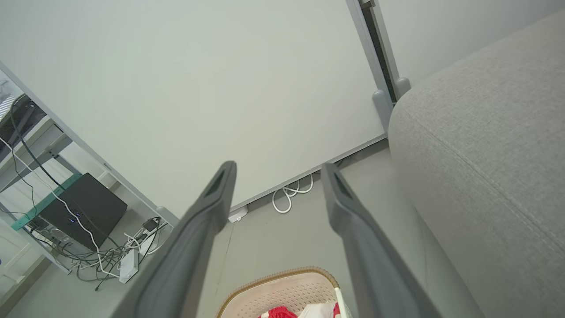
The z-distance from the camera to the surface at (55, 256) is 1.530 meters.
For the surface at (80, 173) versus the surface at (188, 57), the deeper object is the surface at (80, 173).
Relative to the camera, the surface at (118, 37) sits at a depth of 0.583 meters.
